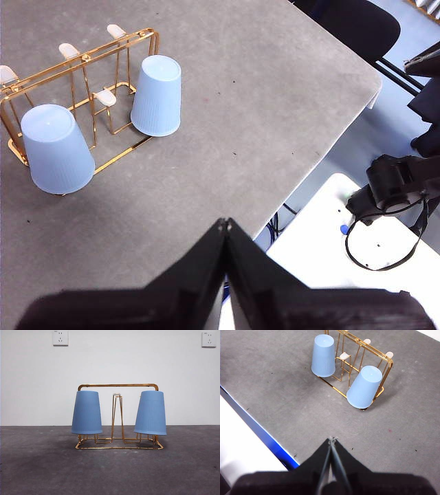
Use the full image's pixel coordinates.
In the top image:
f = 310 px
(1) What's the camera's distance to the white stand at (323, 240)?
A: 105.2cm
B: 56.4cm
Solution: B
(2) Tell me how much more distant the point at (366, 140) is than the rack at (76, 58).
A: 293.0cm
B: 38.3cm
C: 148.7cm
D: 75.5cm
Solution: C
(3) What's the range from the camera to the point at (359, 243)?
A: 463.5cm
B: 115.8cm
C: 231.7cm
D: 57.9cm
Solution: D
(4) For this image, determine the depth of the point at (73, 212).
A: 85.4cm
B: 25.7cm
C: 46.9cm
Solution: C
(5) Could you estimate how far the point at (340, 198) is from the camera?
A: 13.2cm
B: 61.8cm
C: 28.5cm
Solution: B
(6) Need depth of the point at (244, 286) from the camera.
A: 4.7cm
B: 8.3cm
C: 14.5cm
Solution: B
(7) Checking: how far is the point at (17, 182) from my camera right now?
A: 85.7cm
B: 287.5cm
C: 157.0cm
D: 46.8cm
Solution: D
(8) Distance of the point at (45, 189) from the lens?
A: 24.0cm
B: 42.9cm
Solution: B
